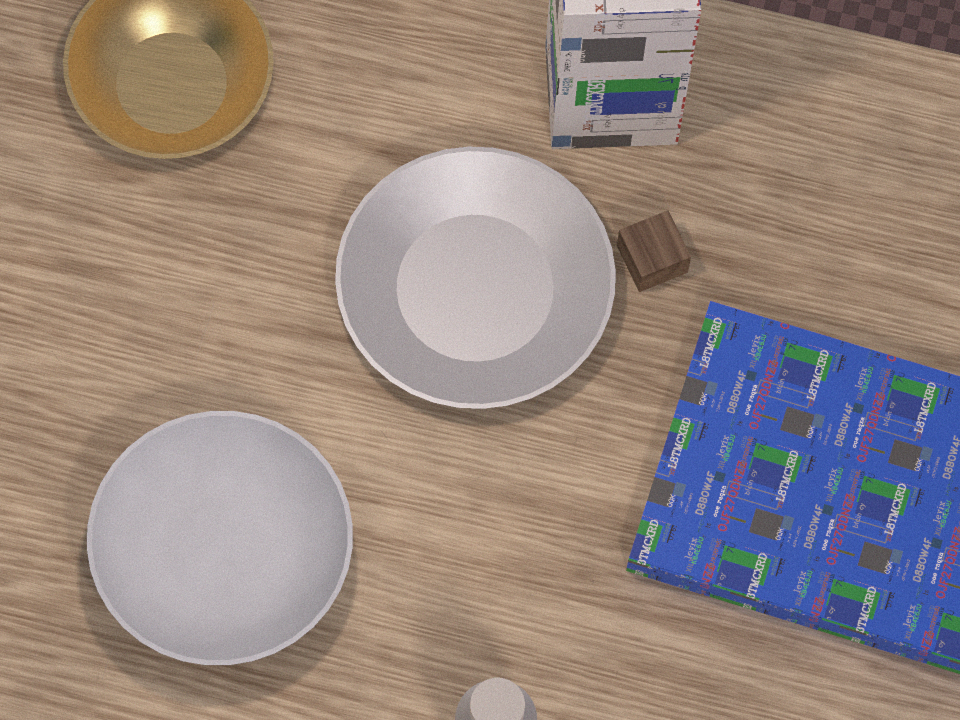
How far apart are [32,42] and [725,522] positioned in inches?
20.55

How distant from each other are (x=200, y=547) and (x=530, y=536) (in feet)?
0.634

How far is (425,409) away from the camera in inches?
85.75

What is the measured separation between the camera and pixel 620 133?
7.273 feet

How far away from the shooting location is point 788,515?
2.135m

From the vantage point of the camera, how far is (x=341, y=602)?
84.15 inches

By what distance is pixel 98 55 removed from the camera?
223.6 centimetres

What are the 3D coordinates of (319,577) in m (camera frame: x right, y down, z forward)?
(-0.093, 0.126, 2.125)

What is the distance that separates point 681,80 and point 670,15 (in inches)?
3.61

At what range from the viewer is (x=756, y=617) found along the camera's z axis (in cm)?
213.9

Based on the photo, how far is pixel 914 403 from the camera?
7.085 feet

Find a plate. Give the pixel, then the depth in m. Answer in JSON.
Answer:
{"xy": [475, 277], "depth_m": 2.202}

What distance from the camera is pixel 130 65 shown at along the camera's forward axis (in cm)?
224.5

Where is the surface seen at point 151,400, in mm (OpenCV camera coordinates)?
(-195, 24, 2177)

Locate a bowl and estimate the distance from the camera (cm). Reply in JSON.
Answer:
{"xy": [168, 72], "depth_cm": 224.4}

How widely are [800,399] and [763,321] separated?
2.08 inches
